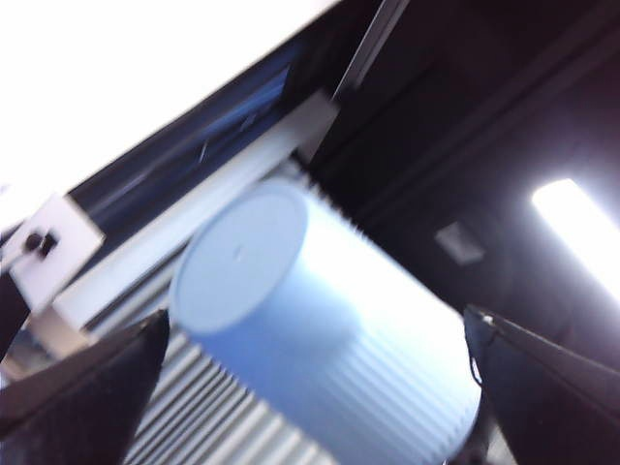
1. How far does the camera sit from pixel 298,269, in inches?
It's 6 inches away.
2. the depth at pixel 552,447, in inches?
The camera is 4 inches from pixel 552,447.
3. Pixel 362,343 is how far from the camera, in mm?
Its depth is about 144 millimeters.
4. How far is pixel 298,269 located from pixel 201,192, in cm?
They're about 274 centimeters apart.
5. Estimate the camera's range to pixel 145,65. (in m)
Maybe 1.01 meters.
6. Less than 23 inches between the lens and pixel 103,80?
No
